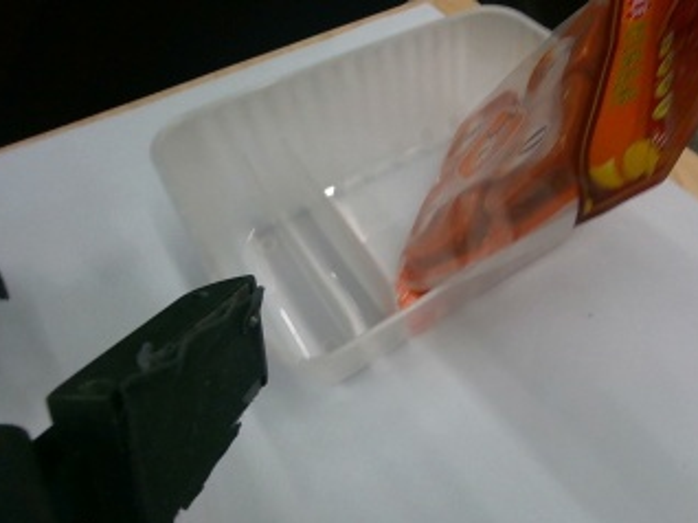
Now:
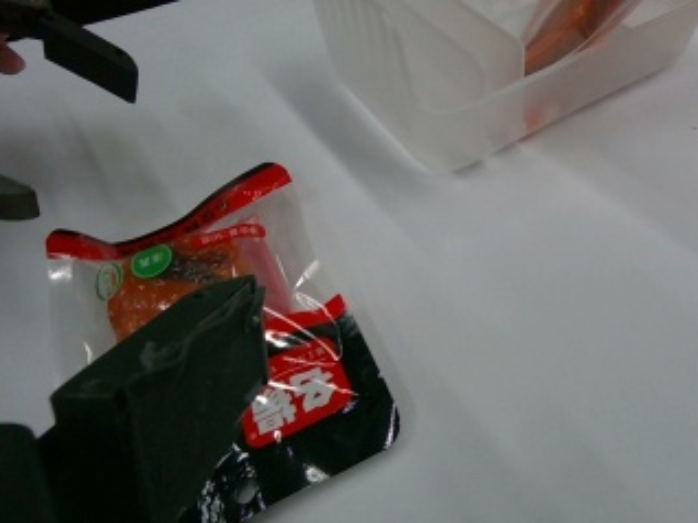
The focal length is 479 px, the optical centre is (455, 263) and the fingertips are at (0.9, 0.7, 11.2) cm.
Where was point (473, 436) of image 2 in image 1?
out of view
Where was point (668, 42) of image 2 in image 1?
[558, 233]
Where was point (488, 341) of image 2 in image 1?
out of view
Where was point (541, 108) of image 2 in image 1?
[429, 314]
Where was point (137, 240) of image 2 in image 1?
out of view
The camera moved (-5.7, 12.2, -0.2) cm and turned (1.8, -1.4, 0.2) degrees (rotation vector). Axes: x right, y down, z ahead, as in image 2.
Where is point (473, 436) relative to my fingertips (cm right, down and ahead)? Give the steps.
Match in image 1: out of view, so can't triangulate
Estimated depth ≈ 18.5 cm
Right of the camera = (x - centre x) * depth / focal length = (473 - 455) * 18.5 / 479 = 0.7 cm
Down from the camera = (y - centre y) * depth / focal length = (436 - 263) * 18.5 / 479 = 6.7 cm
Offset = (right, down, depth) - fingertips = (0.7, 6.7, 18.5) - (0.9, 0.7, 11.2) = (-0.2, 6.0, 7.3) cm
Between the fingers? no
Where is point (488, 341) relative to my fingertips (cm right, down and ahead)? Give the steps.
Match in image 1: out of view, so can't triangulate
Estimated depth ≈ 20.9 cm
Right of the camera = (x - centre x) * depth / focal length = (488 - 455) * 20.9 / 479 = 1.4 cm
Down from the camera = (y - centre y) * depth / focal length = (341 - 263) * 20.9 / 479 = 3.4 cm
Offset = (right, down, depth) - fingertips = (1.4, 3.4, 20.9) - (0.9, 0.7, 11.2) = (0.5, 2.7, 9.7) cm
Between the fingers? no
